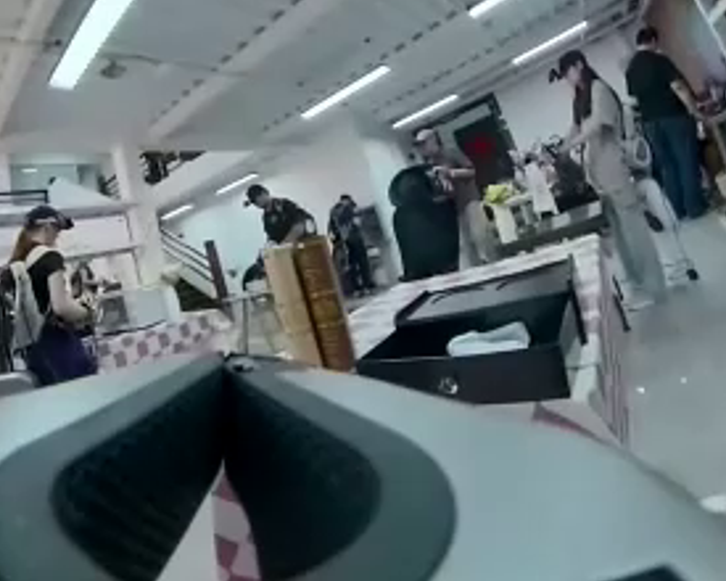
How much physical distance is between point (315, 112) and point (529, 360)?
4.780 meters

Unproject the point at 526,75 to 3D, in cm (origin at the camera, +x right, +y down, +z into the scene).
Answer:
(249.9, -280.5, 524.0)

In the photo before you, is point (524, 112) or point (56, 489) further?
point (524, 112)

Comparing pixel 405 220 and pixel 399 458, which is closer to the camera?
pixel 399 458

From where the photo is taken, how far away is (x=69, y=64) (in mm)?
1842

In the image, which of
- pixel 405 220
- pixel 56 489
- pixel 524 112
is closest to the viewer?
pixel 56 489

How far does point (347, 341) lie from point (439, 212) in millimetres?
1347

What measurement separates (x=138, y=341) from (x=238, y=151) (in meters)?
3.195

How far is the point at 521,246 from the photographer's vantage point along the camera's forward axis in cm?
248.5

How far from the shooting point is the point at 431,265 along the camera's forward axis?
74.33 inches

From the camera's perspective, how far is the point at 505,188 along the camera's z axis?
8.151ft

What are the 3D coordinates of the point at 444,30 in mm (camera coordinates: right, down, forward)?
(1188, -2991, 4289)

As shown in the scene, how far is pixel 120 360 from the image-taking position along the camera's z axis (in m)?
2.012

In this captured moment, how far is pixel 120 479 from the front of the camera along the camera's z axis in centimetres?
7.6

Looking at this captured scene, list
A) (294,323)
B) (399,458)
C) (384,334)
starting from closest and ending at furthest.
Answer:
(399,458)
(294,323)
(384,334)

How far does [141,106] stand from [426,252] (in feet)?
11.978

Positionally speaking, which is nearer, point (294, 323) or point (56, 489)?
point (56, 489)

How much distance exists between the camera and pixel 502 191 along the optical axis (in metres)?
2.481

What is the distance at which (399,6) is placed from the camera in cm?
353.6

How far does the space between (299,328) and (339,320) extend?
6.4cm

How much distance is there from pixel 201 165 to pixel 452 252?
3717 mm

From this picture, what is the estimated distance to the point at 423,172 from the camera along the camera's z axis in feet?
6.089

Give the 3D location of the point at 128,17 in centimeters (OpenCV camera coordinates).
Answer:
(-164.1, -195.4, 207.0)
